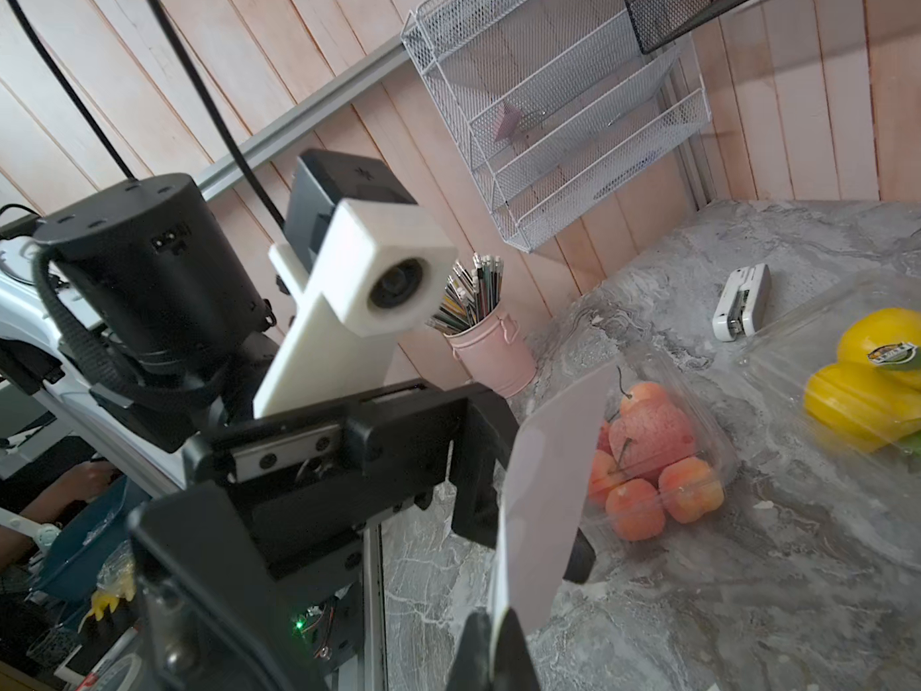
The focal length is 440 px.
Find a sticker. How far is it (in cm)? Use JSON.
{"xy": [892, 354], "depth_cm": 28.3}
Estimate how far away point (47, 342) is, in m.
0.342
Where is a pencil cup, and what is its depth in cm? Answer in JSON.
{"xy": [490, 348], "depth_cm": 60.8}
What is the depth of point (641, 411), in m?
0.379
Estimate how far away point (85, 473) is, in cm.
89.5
